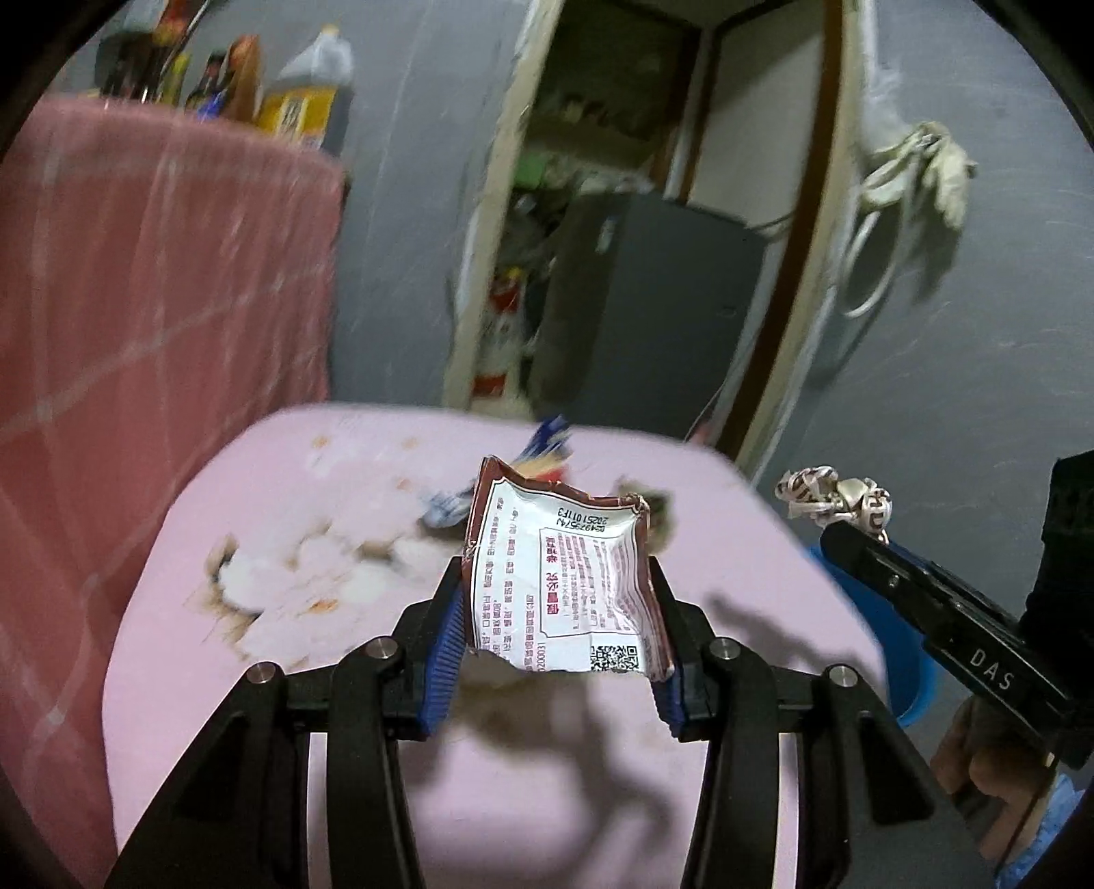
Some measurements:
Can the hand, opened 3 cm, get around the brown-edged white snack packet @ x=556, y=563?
no

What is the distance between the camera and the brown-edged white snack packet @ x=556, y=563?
about 107 mm

